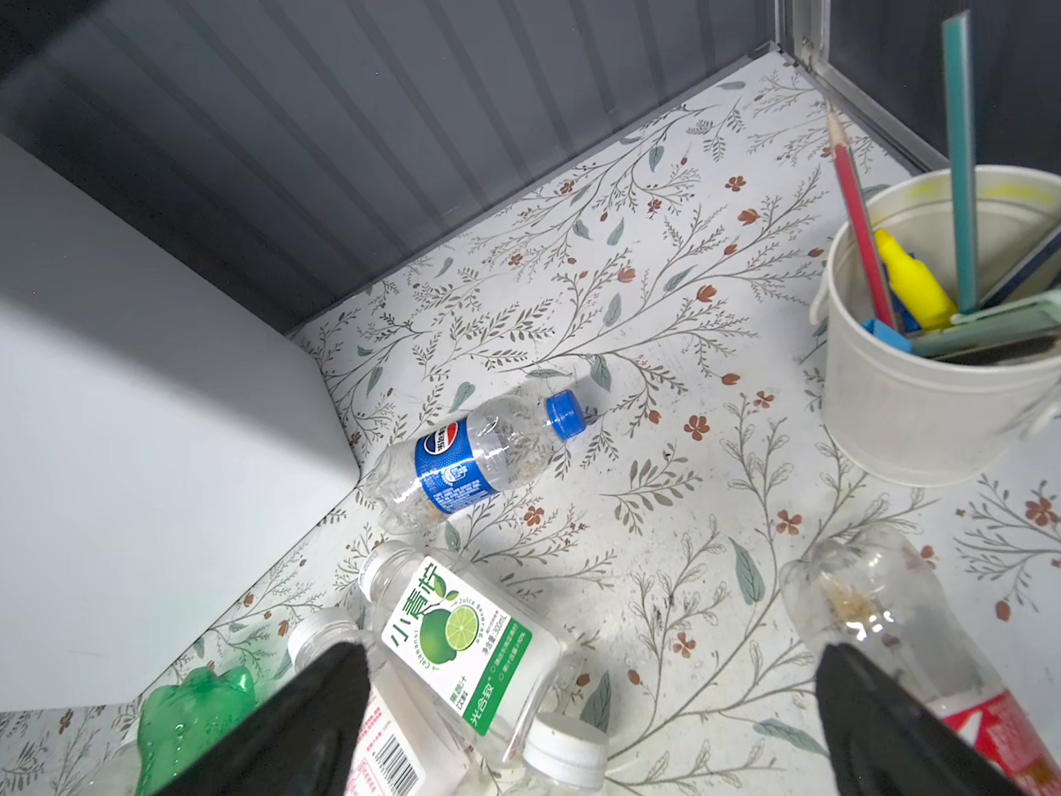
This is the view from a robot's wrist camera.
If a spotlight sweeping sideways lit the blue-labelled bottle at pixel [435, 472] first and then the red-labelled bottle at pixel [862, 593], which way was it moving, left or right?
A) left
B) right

B) right

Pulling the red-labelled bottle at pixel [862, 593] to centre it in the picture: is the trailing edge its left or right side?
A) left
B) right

B) right

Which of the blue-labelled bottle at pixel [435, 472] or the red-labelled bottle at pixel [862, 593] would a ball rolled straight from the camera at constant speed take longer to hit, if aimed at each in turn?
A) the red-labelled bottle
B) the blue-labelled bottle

B) the blue-labelled bottle

